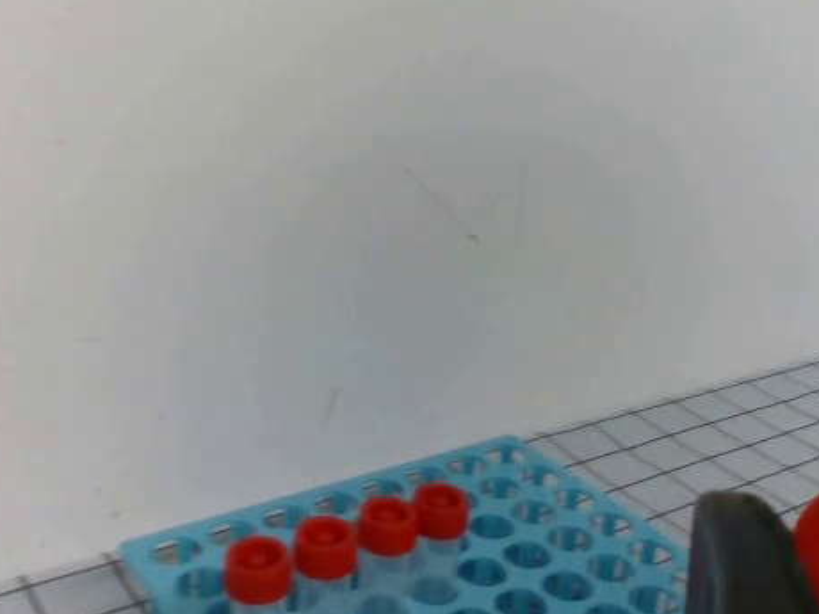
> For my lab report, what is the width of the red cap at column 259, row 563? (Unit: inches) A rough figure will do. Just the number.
1
